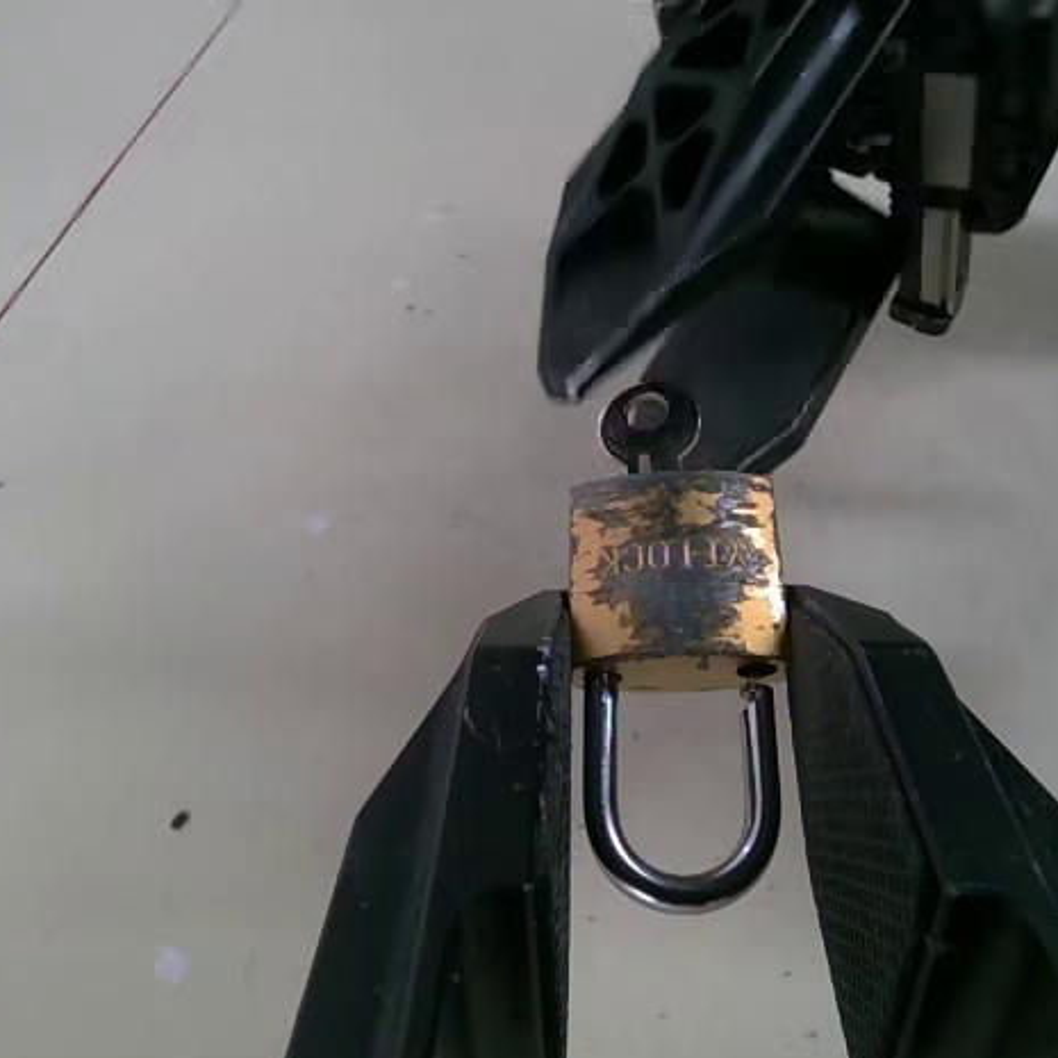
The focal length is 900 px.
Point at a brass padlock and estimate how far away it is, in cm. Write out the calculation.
Location: (674, 547)
Opposite edges: (678, 472), (678, 690)
Size in pixels = 690 − 472 = 218 px
Real size ≈ 2.5 cm
Distance from the camera = focal length × real size / size in pixels = 900 × 2.5 / 218 = 10.3 cm
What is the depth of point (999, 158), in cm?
11.6
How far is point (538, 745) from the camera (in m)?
0.07
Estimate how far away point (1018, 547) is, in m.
0.21
